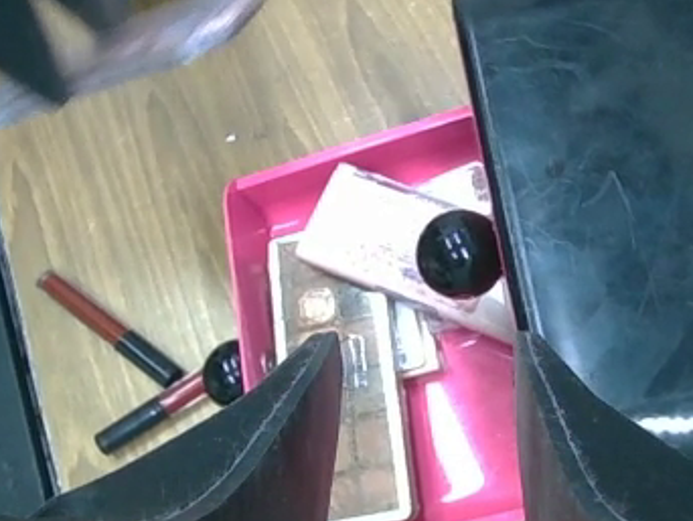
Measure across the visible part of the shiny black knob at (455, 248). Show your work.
Real size ≈ 2.9 cm
Edges: (448, 211), (465, 297)
Size in the image = √((465 - 448)² + (297 - 211)²) = 88 px
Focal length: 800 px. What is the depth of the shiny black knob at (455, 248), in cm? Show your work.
Depth = focal length · real size / size in the image = 800 · 2.9 / 88 = 26.4 cm
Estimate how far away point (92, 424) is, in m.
0.42
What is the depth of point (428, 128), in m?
0.35
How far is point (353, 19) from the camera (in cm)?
49.8
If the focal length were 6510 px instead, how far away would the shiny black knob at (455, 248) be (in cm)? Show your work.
Depth = focal length · real size / size in the image = 6510 · 2.9 / 88 = 214.5 cm
